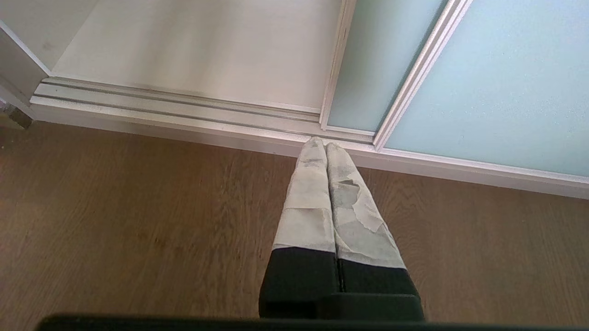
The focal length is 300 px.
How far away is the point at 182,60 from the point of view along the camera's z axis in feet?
2.578

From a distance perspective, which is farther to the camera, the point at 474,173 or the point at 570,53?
the point at 474,173

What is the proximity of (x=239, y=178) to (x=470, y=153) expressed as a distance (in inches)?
21.46

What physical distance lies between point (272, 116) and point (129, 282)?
48.7 cm

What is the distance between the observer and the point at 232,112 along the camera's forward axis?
73.2cm

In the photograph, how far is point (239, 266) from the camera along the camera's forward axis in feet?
2.132

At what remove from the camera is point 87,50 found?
2.567ft

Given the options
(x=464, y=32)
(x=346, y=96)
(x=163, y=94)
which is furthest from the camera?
(x=163, y=94)

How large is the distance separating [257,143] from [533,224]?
724 millimetres

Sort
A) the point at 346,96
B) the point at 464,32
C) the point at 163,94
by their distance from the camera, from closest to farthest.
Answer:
the point at 464,32 → the point at 346,96 → the point at 163,94

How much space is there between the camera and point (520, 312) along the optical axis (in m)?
0.649

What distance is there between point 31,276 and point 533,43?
3.245 ft

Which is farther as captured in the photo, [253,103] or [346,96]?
[253,103]

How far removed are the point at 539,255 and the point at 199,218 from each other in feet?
2.691

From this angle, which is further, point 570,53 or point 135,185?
point 135,185

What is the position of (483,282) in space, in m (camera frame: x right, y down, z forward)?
(0.430, 0.266, 0.671)

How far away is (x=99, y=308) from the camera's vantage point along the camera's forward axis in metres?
0.588

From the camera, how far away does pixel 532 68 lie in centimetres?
44.2

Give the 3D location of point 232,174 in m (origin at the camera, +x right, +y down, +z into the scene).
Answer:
(-0.158, 0.020, 0.738)

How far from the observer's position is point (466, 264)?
68.5 centimetres

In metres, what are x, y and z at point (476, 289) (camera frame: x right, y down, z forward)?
(0.411, 0.277, 0.664)

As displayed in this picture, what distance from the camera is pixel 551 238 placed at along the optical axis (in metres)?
0.728

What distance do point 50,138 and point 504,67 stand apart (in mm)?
993
